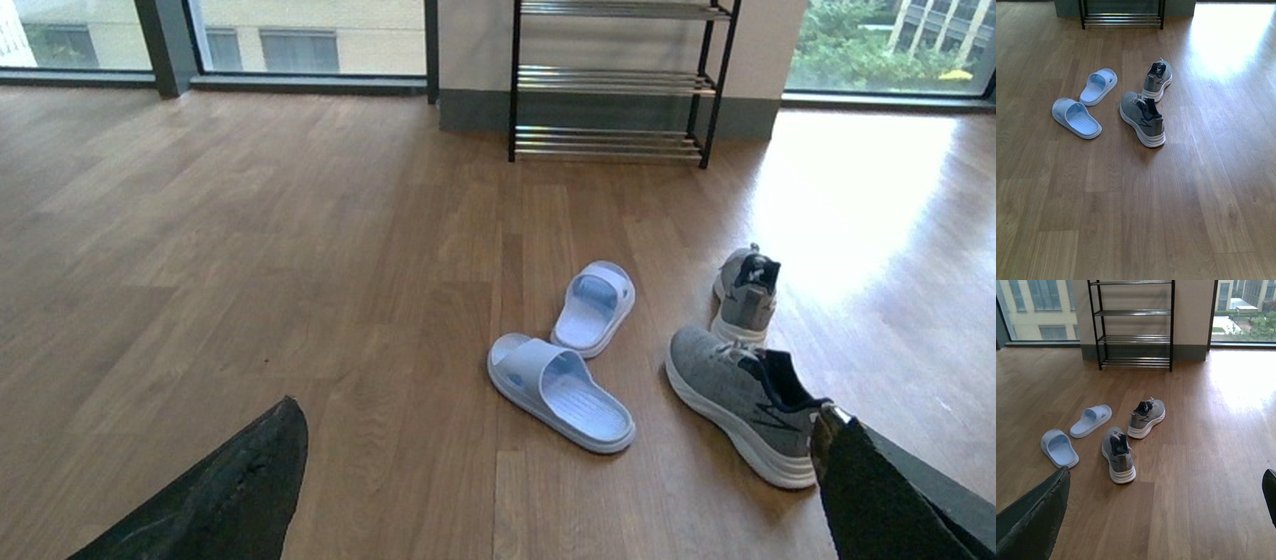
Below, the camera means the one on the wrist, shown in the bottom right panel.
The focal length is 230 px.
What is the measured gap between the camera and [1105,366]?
5.535 feet

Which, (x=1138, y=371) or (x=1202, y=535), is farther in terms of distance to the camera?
(x=1138, y=371)

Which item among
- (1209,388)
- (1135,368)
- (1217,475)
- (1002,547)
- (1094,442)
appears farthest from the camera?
(1135,368)

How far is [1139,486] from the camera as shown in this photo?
73.4cm

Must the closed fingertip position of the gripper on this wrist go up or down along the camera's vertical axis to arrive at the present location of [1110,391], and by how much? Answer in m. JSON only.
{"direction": "up", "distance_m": 0.183}

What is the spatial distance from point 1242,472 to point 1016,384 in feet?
4.431

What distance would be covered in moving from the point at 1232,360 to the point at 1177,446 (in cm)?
112.9

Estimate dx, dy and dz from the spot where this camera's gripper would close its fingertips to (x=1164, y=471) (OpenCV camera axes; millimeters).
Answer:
(85, 150, 677)

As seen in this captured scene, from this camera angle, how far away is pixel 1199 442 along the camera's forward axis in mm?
895

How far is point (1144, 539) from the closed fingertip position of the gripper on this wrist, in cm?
56.7

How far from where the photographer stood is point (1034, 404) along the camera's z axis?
1225mm

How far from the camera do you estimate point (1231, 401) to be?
3.807 ft

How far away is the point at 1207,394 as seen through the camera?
1236 mm

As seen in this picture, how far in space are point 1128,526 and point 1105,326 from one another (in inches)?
55.73

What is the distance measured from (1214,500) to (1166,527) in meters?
0.167

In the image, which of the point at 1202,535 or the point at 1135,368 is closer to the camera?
the point at 1202,535

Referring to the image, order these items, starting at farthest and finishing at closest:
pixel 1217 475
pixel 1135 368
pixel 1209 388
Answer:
1. pixel 1135 368
2. pixel 1209 388
3. pixel 1217 475

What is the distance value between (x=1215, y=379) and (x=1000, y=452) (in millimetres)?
1177

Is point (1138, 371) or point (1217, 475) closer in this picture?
point (1217, 475)

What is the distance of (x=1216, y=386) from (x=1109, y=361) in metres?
0.820

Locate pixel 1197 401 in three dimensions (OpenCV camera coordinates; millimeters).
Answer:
(320, -97, 1181)

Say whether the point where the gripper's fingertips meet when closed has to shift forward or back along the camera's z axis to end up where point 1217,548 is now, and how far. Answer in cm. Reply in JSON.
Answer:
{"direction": "forward", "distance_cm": 45.6}

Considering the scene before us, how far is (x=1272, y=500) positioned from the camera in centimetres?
8.7

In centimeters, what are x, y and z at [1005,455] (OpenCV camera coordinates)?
(-49.0, 13.6, 89.4)

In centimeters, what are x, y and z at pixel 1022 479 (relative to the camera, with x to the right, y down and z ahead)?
(-37.8, 19.8, 78.9)

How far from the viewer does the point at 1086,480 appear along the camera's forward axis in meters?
0.769

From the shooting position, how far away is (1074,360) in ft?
5.999
